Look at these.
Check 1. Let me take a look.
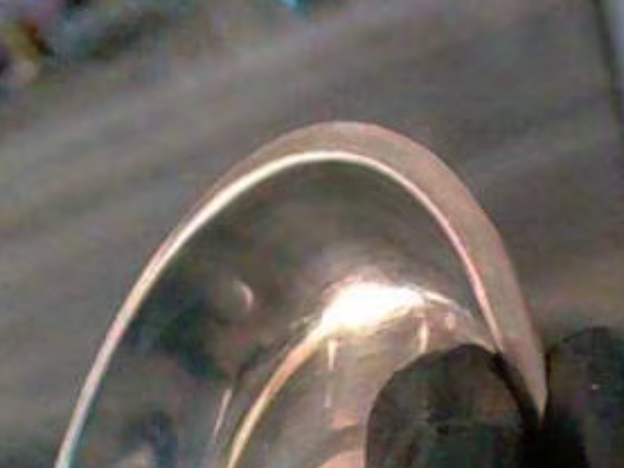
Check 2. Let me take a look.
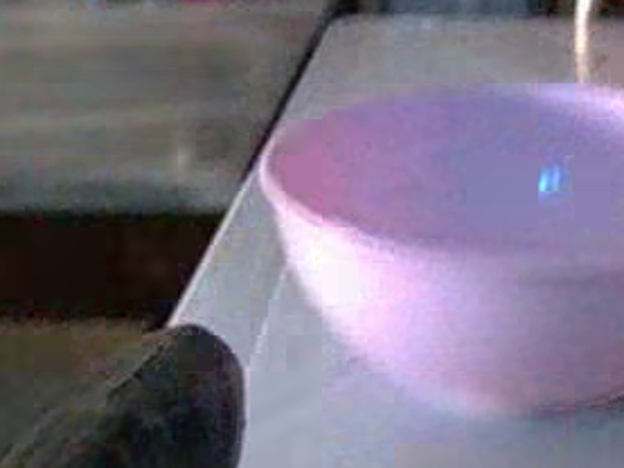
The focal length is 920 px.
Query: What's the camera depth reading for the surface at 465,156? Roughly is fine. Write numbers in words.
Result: twenty-eight centimetres
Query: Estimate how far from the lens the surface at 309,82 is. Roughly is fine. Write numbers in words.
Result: fifty-three centimetres
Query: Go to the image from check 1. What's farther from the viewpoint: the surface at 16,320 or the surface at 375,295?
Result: the surface at 16,320
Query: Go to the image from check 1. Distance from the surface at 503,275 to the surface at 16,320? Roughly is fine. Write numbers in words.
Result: thirty centimetres
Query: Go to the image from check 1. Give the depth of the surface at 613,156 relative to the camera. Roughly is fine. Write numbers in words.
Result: twenty-seven centimetres
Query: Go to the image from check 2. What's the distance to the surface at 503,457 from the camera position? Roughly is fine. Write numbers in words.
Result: twenty centimetres
